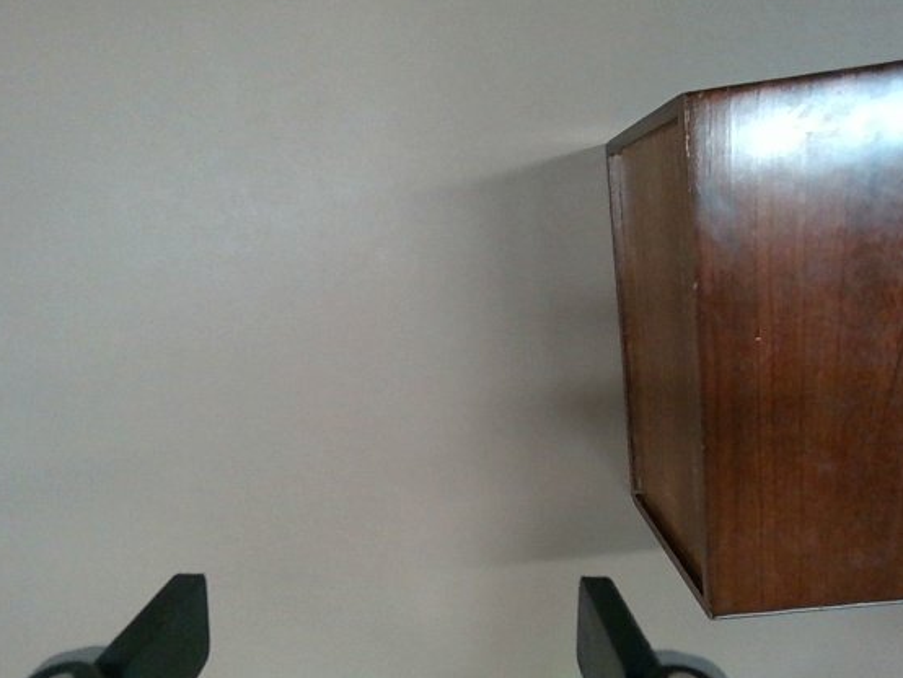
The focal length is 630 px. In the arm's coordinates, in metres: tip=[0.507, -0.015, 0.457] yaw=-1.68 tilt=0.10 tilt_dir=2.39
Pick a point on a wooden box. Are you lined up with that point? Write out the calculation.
Wooden box: at (779, 209)
Where the gripper would land: (449, 356)
Error right in the picture ≈ 0.205 m
Error up in the picture ≈ 0.117 m
Picture right, in the arm's axes = (cos(yaw), sin(yaw)) = (cos(-1.68), sin(-1.68)) = (-0.109, -0.994)
Picture up, in the arm's axes = (-sin(yaw), cos(yaw)) = (0.994, -0.109)
Move = error right · picture right + error up · picture up = 0.205 · (-0.109, -0.994) + 0.117 · (0.994, -0.109) = (0.094, -0.217) m
Goal = tip + move = (0.507, -0.015) + (0.094, -0.217) = (0.601, -0.232) m
Distance to move = √(0.094² + (-0.217)²) = 0.236 m
Lined up (within 0.02 m)? 0.236 ≥ 0.02, so no
